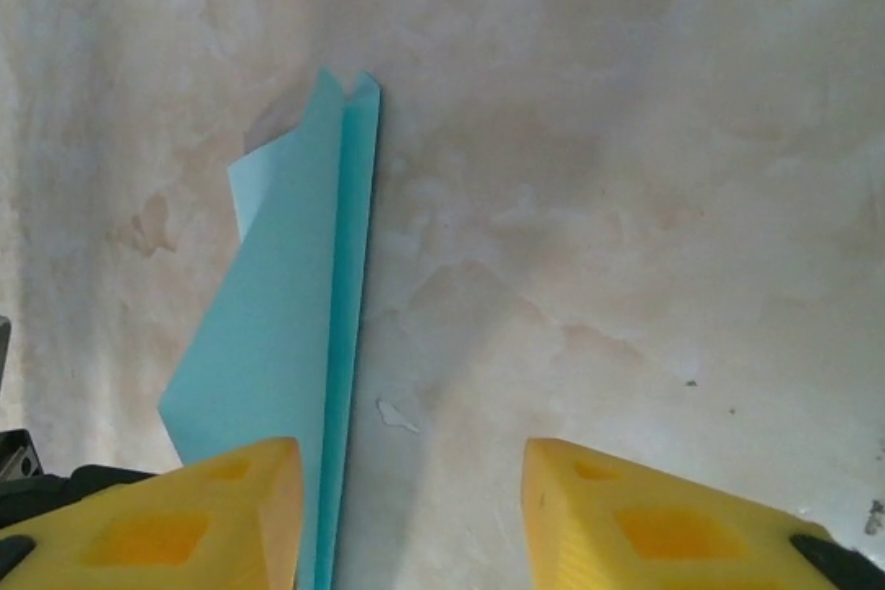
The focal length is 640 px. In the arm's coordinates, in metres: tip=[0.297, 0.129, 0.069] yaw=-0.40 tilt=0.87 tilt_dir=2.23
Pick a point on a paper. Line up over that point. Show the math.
Paper: pixel (266, 369)
Spot straight below the gripper: (612, 383)
Gap right in the picture ≈ -0.080 m
Gap up in the picture ≈ -0.007 m (as if seen from straight overhead; perspective puts the point's pixel above the landing spot)
Picture right, in the arm's axes = (cos(yaw), sin(yaw)) = (cos(-0.40), sin(-0.40)) = (0.921, -0.389)
Picture up, in the arm's axes = (-sin(yaw), cos(yaw)) = (0.389, 0.921)
Move = gap right * picture right + gap up * picture up = -0.080 * (0.921, -0.389) + (-0.007) * (0.389, 0.921) = (-0.076, 0.025) m
New position = tip + move = (0.297, 0.129) + (-0.076, 0.025) = (0.221, 0.154) m
Length of the move = sqrt((-0.076)^2 + 0.025^2) = 0.080 m
Lined up before moving (within 0.02 m)? 0.080 >= 0.02, so no
